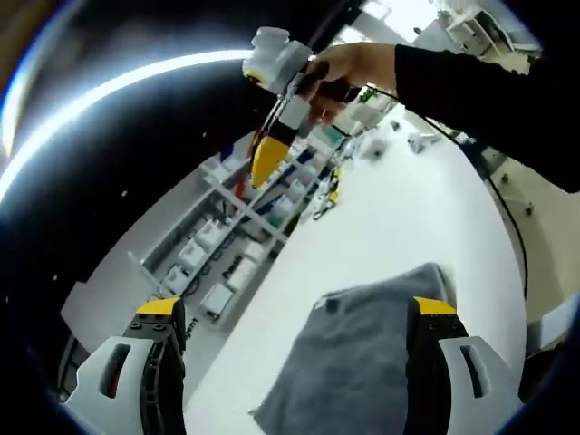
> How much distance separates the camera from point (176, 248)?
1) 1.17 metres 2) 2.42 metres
2) 2.42 metres
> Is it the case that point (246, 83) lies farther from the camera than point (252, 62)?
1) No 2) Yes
2) Yes
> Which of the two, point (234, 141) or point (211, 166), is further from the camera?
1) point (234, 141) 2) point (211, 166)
1) point (234, 141)
